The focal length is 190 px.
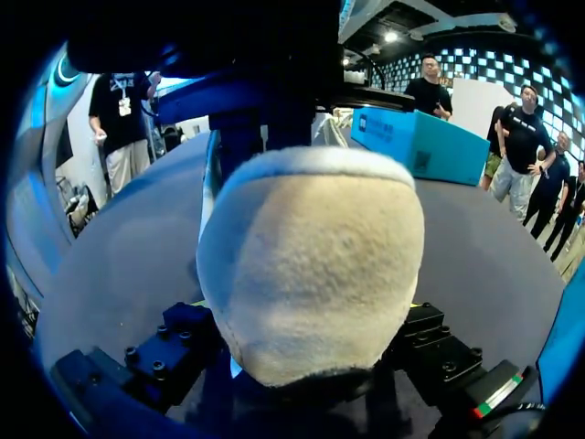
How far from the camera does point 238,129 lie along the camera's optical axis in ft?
0.258

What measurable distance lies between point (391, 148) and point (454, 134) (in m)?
0.160

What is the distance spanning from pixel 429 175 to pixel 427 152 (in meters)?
0.056

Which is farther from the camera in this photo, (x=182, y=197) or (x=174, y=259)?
(x=182, y=197)

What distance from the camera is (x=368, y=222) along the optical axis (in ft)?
0.152

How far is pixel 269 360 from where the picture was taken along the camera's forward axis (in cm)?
4.8

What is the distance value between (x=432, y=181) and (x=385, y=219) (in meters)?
0.414

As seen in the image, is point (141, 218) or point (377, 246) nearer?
point (377, 246)

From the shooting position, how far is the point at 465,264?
0.161 metres

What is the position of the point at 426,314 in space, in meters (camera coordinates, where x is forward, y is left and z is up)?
(0.066, -0.054, -0.039)

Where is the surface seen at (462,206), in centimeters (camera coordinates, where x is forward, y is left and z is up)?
(27.4, -29.8, 3.5)

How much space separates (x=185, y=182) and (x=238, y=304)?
336mm

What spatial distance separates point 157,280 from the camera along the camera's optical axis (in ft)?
0.443

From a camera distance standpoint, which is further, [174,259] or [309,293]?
[174,259]

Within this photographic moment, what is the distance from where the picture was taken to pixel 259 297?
0.155 feet

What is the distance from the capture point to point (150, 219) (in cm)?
20.8

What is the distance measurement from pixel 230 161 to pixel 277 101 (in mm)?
39

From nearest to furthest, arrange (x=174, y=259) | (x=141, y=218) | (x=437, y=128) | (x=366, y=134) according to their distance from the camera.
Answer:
(x=174, y=259) → (x=141, y=218) → (x=437, y=128) → (x=366, y=134)

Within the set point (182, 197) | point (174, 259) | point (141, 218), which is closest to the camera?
point (174, 259)

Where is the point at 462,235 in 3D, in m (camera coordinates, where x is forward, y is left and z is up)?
(0.204, -0.223, -0.015)

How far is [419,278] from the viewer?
0.499ft

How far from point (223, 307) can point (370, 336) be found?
0.151ft

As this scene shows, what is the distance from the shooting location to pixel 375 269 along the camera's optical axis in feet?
0.158
